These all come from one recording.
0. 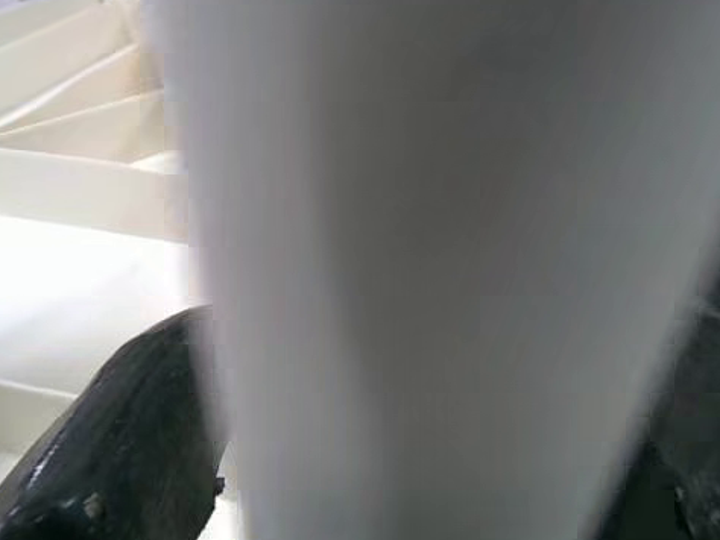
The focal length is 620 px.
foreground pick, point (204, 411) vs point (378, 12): point (378, 12)
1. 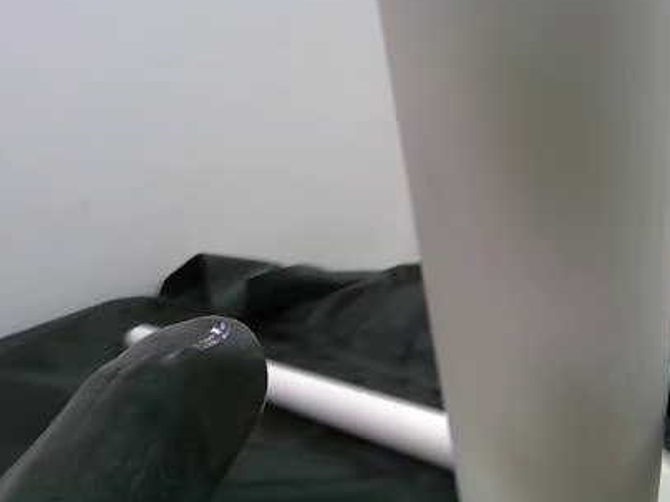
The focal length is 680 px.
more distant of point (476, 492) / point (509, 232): point (476, 492)
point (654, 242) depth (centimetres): 7.0
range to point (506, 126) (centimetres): 6.2
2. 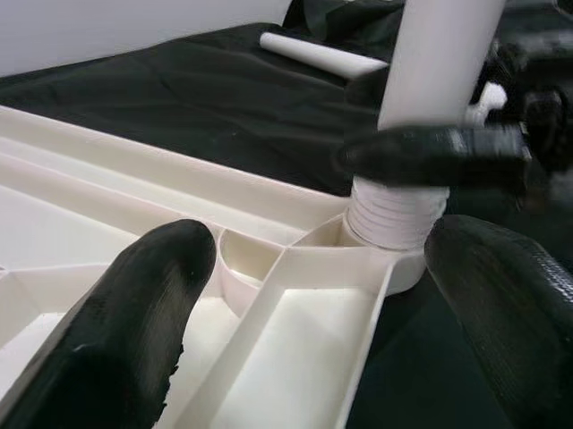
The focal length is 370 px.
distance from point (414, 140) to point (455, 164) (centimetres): 1.9
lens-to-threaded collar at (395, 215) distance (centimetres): 17.4
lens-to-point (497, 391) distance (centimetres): 7.2
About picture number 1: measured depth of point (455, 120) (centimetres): 6.4
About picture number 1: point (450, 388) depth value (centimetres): 8.6
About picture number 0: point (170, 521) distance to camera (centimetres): 7.2
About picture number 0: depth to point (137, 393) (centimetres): 6.6
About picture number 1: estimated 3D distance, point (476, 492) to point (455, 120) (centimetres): 5.2
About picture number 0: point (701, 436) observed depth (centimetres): 7.1
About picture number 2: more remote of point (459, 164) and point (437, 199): point (437, 199)
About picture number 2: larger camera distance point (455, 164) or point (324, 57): point (324, 57)
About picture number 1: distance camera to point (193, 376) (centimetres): 7.8
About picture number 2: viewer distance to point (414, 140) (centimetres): 14.6
